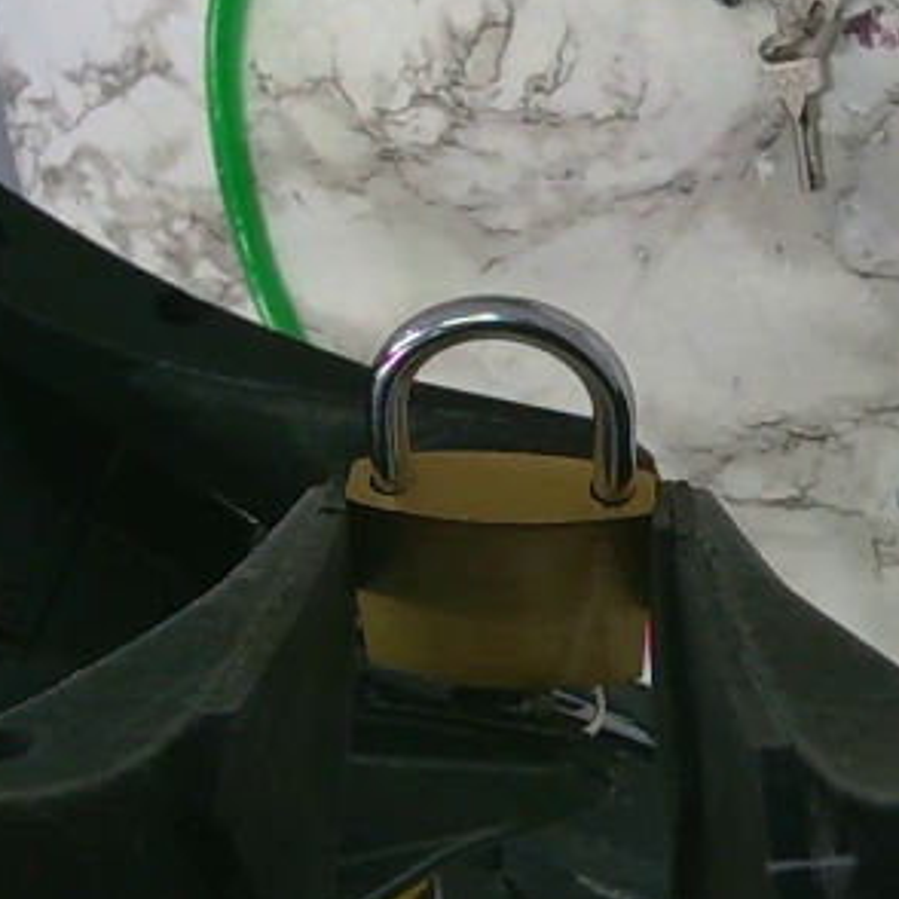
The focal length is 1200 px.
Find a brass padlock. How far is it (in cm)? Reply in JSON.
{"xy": [499, 564], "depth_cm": 13.7}
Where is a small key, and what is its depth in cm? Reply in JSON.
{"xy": [793, 77], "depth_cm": 30.4}
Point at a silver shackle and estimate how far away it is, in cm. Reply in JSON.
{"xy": [481, 319], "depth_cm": 12.5}
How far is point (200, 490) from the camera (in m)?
0.211
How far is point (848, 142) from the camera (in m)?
0.302
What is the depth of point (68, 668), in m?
0.188
